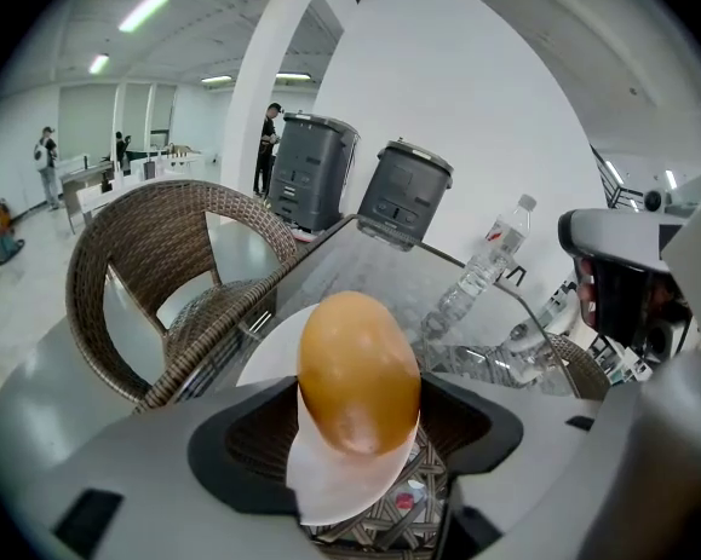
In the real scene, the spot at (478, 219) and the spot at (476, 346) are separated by 2162 millimeters, point to point.
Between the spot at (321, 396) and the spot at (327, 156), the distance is 1525 millimeters.
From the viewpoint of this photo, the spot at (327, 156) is 1229 millimeters away.
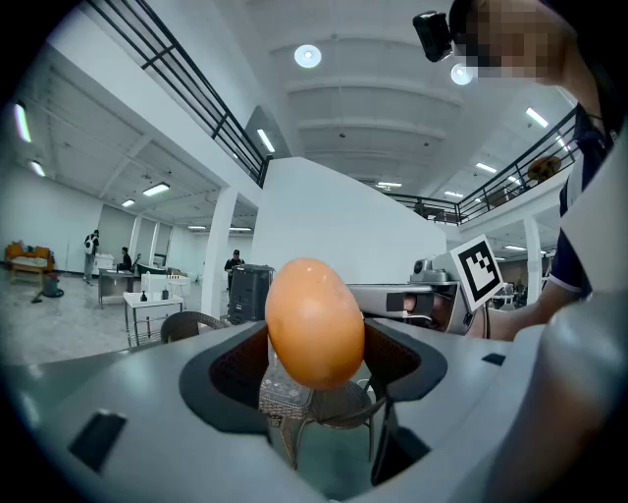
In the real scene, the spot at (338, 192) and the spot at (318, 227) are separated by 830 millimeters, point to point.
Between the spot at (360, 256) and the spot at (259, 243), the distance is 2010 millimeters.
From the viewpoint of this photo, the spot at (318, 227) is 2798 millimeters away.
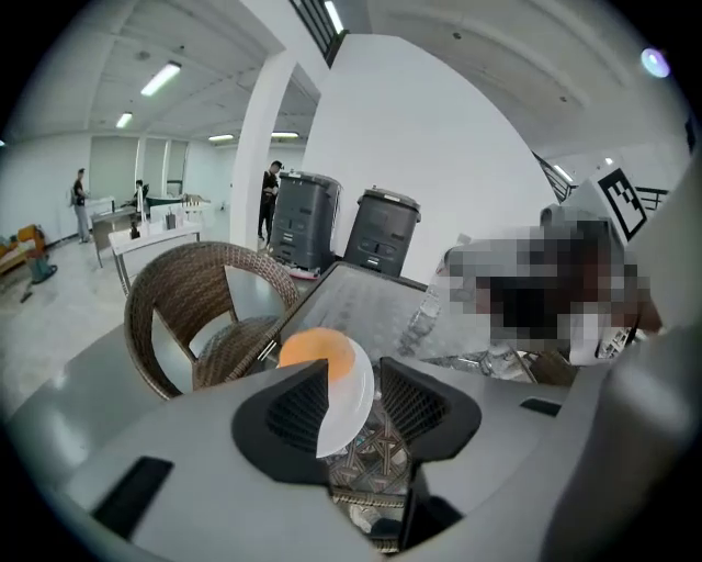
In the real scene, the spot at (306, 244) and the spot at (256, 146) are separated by 1073 millimeters, point to point.
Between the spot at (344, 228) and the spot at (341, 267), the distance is 1755 millimeters.
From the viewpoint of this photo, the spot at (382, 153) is 1739 millimeters away.
